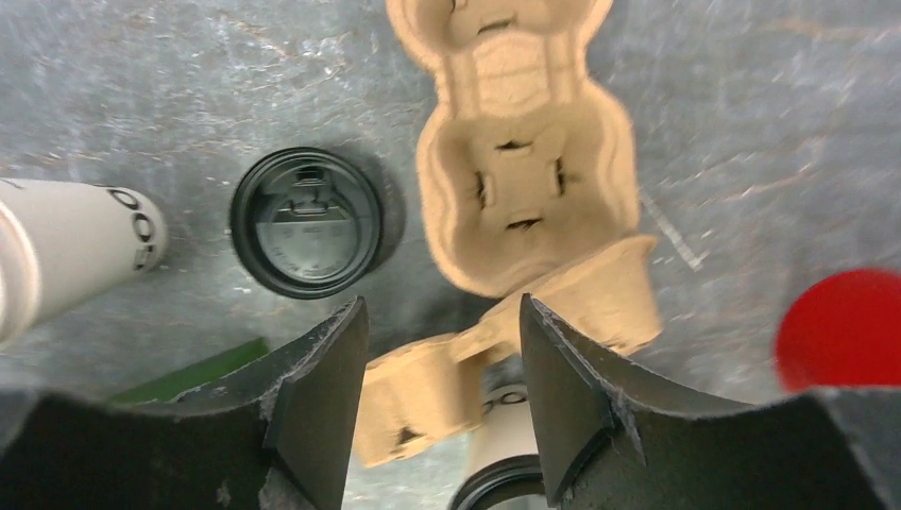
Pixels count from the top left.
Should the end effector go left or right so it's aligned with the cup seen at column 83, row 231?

Left

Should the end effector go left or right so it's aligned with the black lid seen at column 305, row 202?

Left

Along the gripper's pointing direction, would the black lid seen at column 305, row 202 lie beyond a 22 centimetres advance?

No

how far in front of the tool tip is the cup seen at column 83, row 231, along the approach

Around 8.0 centimetres

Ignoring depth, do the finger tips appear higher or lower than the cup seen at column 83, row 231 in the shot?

Lower

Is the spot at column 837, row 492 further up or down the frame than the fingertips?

Down

